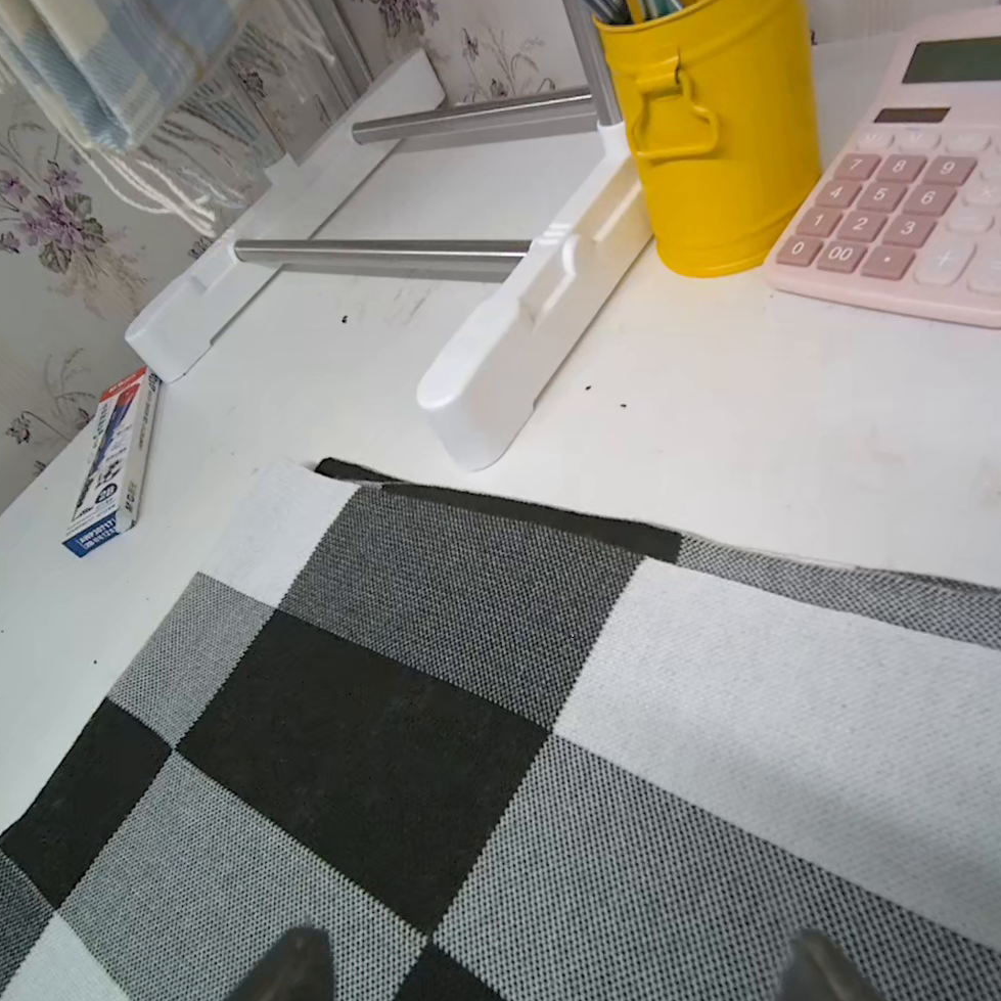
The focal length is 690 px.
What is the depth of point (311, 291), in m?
0.56
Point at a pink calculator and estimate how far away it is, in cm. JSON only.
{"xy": [945, 216], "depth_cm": 29.6}
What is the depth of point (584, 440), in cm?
33.4
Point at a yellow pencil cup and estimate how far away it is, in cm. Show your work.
Location: (713, 72)
Edges: (631, 148), (814, 100)
Size in the image = √((814 - 631)² + (148 - 100)²) = 189 px
Physical size ≈ 8.5 cm
Distance from the camera = focal length · physical size / size in the image = 690 · 8.5 / 189 = 31.0 cm
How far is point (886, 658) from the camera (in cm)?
21.6
